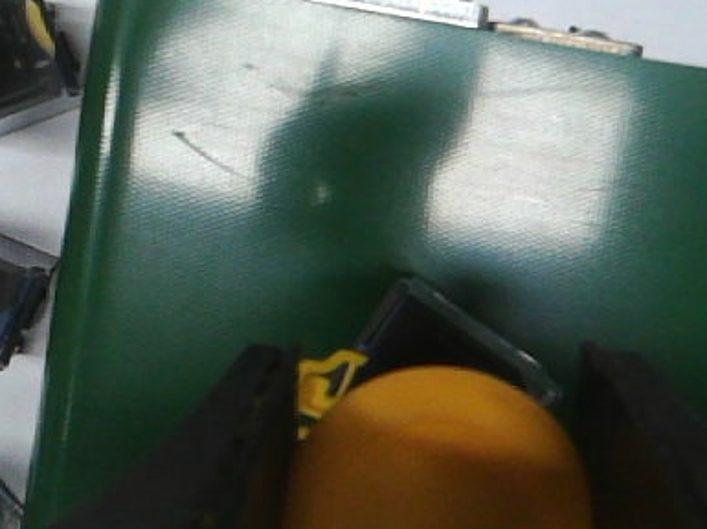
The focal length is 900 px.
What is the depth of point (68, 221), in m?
0.188
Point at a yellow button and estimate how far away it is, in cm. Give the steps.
Pixel: (436, 518)
Endpoints: (285, 526), (590, 526)
Size in pixels = 590 − 285 = 305 px
True size ≈ 3.8 cm
Depth = focal length × true size / size in pixels = 900 × 3.8 / 305 = 11.2 cm
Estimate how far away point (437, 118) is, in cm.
18.9
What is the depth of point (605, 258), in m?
0.192
